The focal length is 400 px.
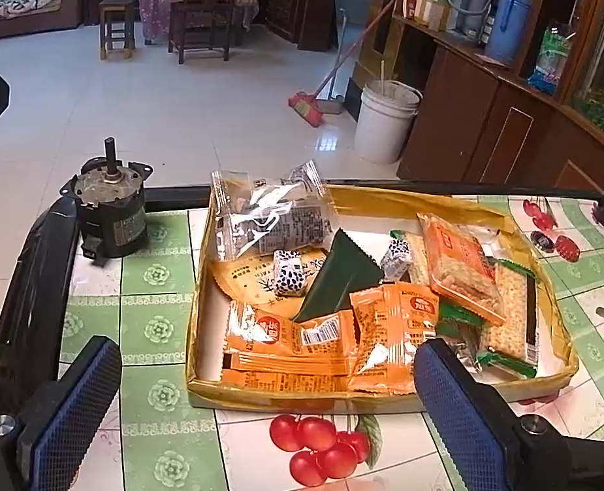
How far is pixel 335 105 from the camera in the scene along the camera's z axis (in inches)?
96.00

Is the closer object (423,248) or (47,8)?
(423,248)

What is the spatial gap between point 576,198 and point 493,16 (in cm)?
124.9

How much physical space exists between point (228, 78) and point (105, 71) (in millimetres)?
927

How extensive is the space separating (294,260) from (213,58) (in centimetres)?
314.2

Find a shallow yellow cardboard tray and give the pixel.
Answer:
(559, 372)

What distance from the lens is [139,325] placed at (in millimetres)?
258

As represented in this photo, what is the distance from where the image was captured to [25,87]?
2.165m

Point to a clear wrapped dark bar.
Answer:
(288, 225)

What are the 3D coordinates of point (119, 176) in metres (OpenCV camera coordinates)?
(-0.142, -0.054, 0.289)

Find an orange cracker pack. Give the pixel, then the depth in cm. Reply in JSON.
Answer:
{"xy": [461, 267], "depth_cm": 27.3}

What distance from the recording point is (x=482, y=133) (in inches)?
55.67

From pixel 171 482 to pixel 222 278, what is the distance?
0.480 feet

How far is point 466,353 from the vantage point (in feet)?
0.842

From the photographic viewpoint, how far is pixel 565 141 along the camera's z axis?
1.181m

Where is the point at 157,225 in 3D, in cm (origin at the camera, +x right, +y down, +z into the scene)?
(-12.6, -1.7, 33.4)

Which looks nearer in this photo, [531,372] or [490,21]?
[531,372]

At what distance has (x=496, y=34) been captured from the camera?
1.353 metres

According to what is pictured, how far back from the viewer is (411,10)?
1.728 m

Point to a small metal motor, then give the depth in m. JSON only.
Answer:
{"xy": [111, 205], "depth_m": 0.266}

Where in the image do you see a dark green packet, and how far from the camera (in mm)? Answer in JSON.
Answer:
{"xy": [337, 280], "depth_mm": 284}

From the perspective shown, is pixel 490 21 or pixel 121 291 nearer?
pixel 121 291
